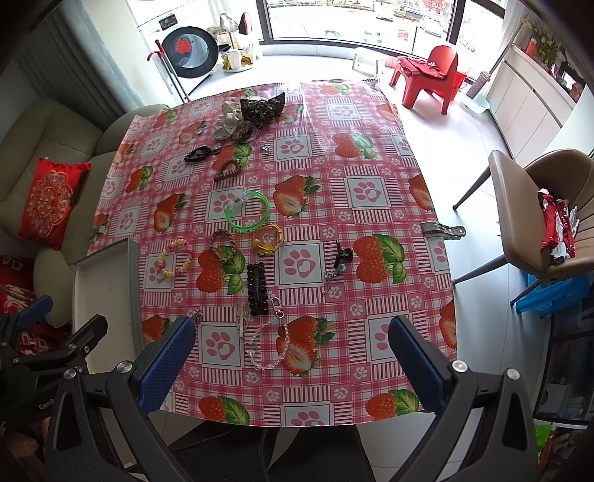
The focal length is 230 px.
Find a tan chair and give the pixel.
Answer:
(538, 223)

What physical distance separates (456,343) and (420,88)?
1.603 meters

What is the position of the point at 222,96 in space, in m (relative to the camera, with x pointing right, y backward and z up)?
(-0.205, -0.546, 0.471)

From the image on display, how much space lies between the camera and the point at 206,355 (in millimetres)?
318

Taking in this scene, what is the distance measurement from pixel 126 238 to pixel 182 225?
0.409ft

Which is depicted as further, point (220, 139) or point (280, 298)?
point (220, 139)

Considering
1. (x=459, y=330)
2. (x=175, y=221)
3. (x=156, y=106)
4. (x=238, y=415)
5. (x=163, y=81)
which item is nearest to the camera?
(x=238, y=415)

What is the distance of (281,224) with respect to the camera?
37.8 cm

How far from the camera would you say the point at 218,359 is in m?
0.315

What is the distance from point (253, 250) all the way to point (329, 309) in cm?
15.2

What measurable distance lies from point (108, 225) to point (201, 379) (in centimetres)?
43.4

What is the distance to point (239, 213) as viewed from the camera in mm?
394

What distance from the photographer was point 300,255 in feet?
1.163

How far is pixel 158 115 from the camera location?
56.3 cm

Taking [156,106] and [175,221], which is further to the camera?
[156,106]

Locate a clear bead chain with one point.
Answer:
(268, 345)

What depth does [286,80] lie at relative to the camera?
4.875 ft

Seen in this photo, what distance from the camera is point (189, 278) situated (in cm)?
36.3

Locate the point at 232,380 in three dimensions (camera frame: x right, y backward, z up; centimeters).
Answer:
(-8.9, -30.1, -19.4)
